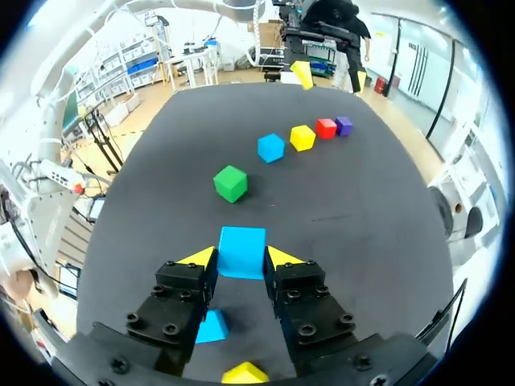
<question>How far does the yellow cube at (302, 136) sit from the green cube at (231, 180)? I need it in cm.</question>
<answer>roughly 14.5 cm</answer>
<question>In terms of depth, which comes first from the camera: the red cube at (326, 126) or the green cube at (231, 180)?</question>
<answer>The green cube is the nearer one.</answer>
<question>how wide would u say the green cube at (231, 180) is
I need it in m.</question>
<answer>Best guess: 0.043 m.</answer>
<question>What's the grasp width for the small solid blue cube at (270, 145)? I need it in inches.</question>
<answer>About 1.7 in.</answer>
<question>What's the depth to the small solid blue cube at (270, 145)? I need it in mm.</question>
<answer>Close to 245 mm.</answer>
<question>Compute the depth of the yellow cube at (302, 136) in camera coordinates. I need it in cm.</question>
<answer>I'd say 26.0 cm.</answer>
